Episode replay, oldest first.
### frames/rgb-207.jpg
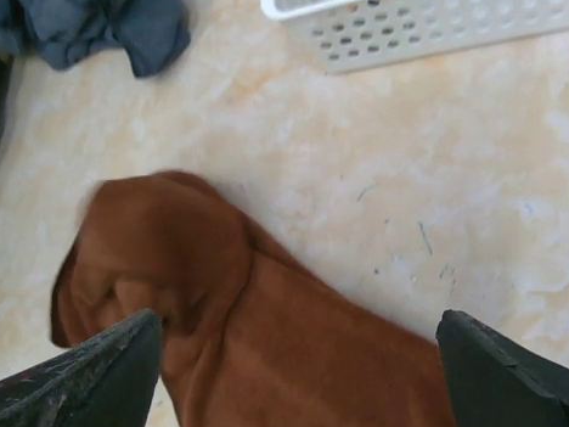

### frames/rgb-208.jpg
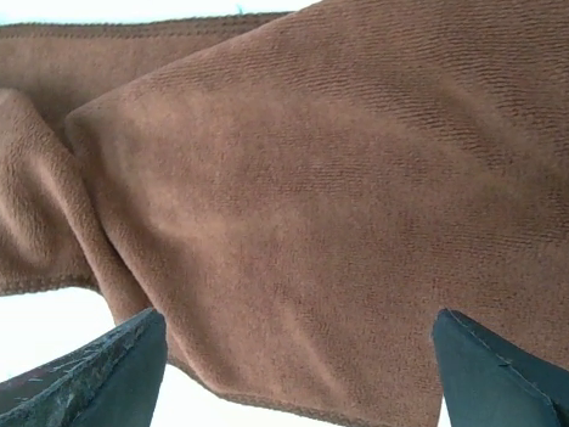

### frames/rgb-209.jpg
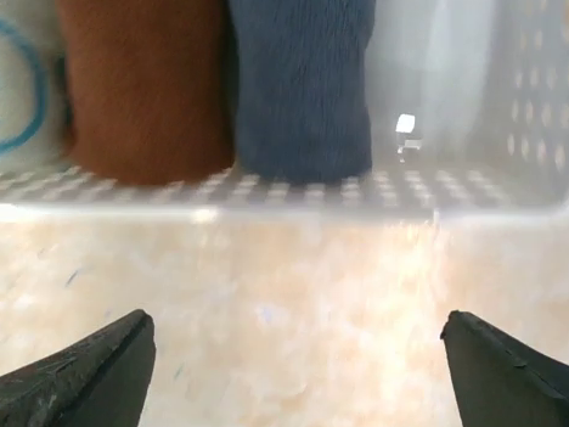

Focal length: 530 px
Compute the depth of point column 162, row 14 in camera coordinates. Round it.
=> 20 centimetres
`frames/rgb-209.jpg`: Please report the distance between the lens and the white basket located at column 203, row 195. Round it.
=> 21 centimetres
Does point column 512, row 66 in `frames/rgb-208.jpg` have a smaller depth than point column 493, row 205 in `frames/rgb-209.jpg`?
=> Yep
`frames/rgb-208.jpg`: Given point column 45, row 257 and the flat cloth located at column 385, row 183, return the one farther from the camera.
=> Point column 45, row 257
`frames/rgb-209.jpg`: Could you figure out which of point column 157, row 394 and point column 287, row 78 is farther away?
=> Point column 157, row 394
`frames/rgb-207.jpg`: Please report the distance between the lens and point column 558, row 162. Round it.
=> 32 centimetres
